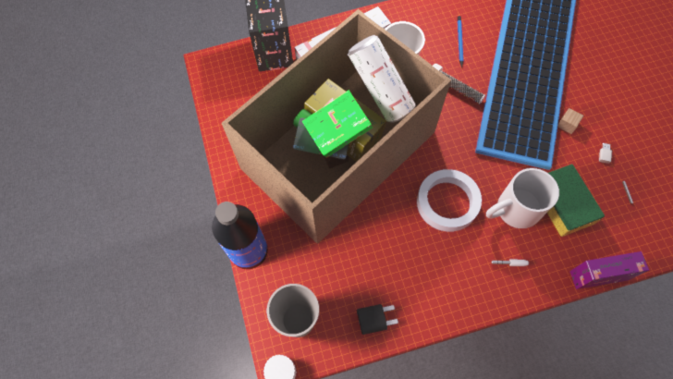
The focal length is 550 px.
Which one's further back, point x=352, y=91 or the cap at x=279, y=372? point x=352, y=91
Check the photo: how much farther is the pen at x=460, y=40 than the cup at x=293, y=310, in cm? A rough figure will do. 19 cm
depth check: the mug at x=530, y=194 vs point x=126, y=341, which is farther point x=126, y=341
What is the distance between the cap at x=279, y=372 and the pen at x=460, y=40, measured point to point, in cm? A rough figure will do. 70 cm
how far away is point x=345, y=190 from the camera in this shot
Give it in cm. A rough figure will do. 84 cm
In this picture, how far from the camera is point x=597, y=199, in cm? A rough figure will do. 96 cm
